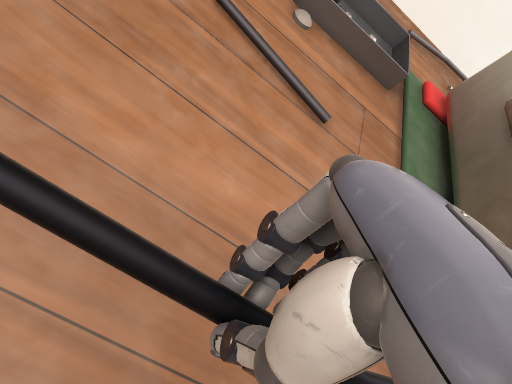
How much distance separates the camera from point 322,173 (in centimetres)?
51.9

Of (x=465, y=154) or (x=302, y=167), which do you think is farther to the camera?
(x=465, y=154)

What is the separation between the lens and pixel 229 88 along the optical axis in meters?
0.481

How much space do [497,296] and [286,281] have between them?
12.7 cm

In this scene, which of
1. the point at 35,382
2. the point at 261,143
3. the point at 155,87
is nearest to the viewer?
the point at 35,382

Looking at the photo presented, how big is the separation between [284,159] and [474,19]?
203.0 cm

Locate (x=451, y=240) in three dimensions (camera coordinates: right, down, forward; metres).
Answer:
(0.046, 0.011, 0.088)

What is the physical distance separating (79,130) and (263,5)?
413 millimetres

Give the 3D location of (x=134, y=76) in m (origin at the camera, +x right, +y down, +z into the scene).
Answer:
(-0.130, -0.123, 0.400)

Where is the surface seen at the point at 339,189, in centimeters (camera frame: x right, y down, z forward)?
(2.8, -0.1, 12.5)

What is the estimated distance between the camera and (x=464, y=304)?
74mm

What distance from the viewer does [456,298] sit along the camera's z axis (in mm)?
75

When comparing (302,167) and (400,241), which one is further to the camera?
(302,167)

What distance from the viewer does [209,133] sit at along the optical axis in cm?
42.8

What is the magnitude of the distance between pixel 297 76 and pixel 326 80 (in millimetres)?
72

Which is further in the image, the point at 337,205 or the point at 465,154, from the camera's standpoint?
the point at 465,154

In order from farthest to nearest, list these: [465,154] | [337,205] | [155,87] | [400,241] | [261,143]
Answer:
[465,154]
[261,143]
[155,87]
[337,205]
[400,241]

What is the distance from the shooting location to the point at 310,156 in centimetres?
51.9

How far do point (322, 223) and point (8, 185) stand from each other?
4.91 inches

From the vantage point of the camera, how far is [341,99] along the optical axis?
63.6 centimetres

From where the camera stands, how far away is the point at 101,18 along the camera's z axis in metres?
0.407

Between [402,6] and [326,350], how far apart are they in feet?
7.543

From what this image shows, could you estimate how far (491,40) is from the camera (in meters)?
2.007
